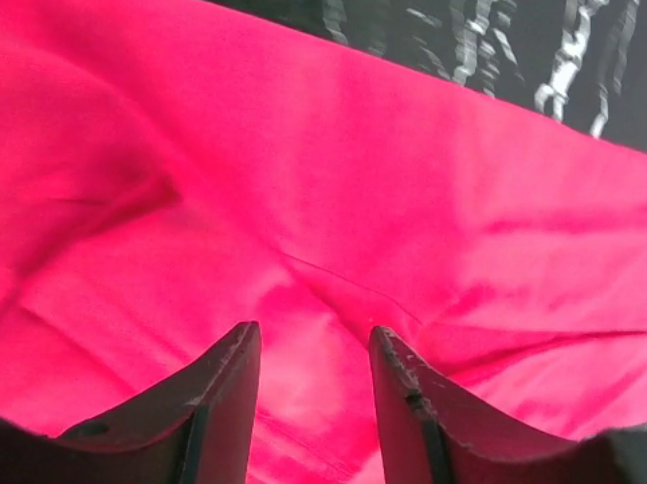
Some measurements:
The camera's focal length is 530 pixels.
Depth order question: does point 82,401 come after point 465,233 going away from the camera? No.
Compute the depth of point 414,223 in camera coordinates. Looking through the camera, point 414,223 is about 24.0 cm away.
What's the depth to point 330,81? Point 330,81 lies at roughly 19.8 cm from the camera.
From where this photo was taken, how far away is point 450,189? The z-distance from the camera to point 450,189 is 24.7 cm.
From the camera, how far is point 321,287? The distance between the lens and point 321,287 is 21.6 cm.
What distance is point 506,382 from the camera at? The camera sees point 506,382 at a depth of 32.1 cm.
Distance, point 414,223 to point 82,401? The Euclidean distance from point 414,223 to point 82,401 measures 15.3 cm.
